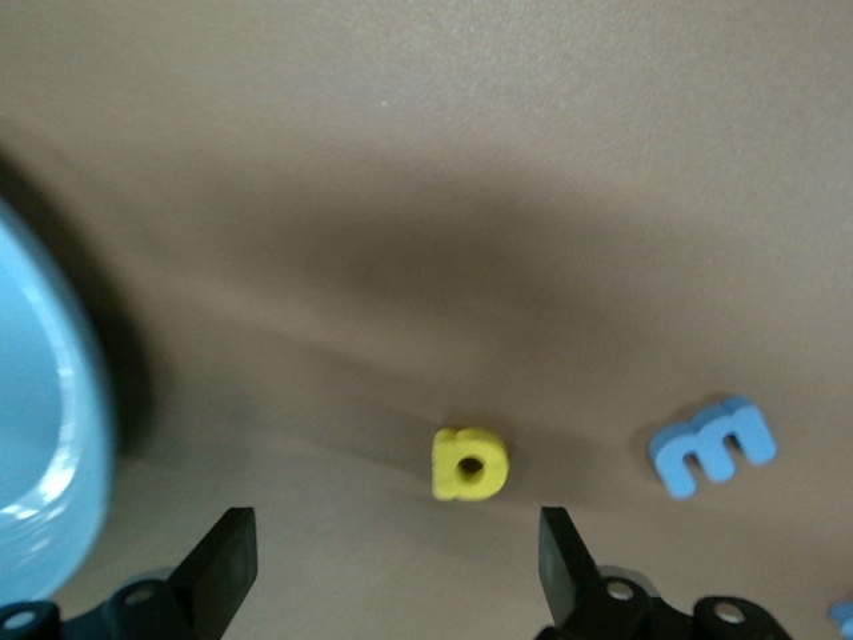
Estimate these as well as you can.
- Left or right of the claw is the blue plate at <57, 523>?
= left
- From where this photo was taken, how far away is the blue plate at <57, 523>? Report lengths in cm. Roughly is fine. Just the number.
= 17
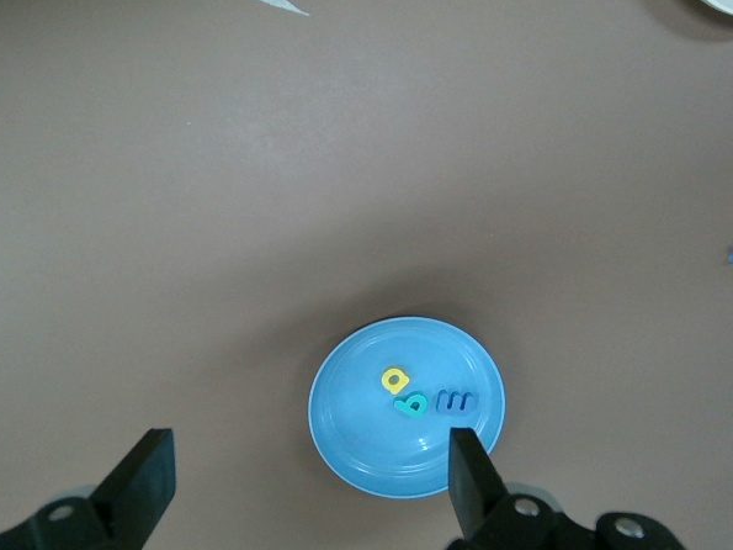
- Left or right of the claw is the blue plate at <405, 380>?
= right
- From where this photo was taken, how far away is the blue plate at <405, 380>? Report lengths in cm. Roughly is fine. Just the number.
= 48
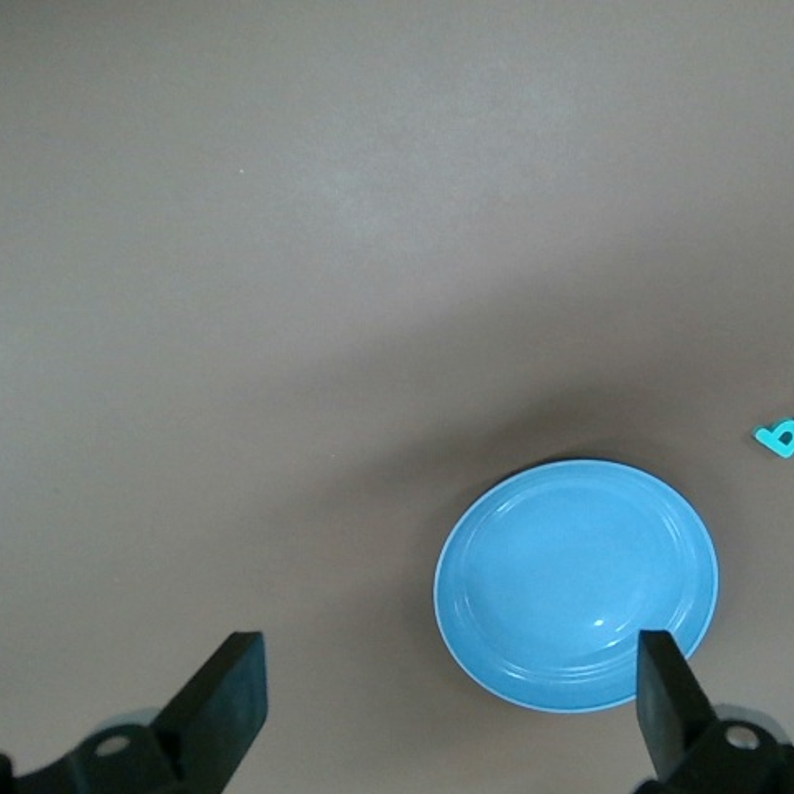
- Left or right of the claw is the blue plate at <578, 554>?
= right
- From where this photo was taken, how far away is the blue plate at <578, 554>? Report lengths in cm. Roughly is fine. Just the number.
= 46
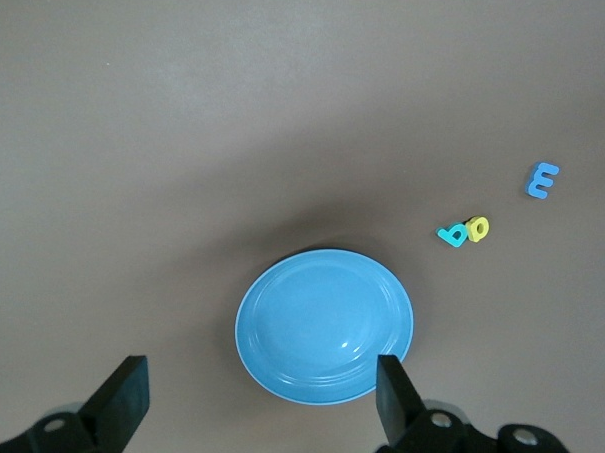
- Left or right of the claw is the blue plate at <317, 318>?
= right
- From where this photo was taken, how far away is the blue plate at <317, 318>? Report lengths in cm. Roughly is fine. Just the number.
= 44
